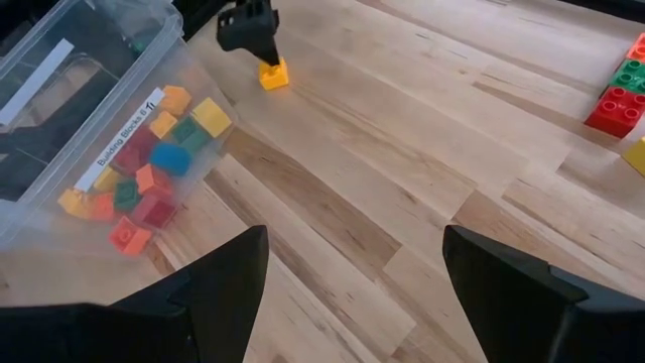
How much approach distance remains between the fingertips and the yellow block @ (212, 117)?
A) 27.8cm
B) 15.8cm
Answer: A
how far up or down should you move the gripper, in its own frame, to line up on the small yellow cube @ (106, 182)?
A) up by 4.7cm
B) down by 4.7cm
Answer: B
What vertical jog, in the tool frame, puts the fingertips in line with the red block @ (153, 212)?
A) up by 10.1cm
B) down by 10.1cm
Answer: B
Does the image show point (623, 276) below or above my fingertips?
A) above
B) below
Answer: B
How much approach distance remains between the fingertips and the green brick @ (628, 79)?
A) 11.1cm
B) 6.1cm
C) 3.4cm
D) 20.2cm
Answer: D
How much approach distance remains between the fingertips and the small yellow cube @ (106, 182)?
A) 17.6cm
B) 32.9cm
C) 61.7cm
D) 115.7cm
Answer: A
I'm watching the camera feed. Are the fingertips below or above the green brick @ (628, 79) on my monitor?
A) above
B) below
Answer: B
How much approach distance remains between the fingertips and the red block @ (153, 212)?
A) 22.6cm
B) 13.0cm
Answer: A
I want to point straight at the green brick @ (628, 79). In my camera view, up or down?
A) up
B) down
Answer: A
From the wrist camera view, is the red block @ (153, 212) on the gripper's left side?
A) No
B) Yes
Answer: B
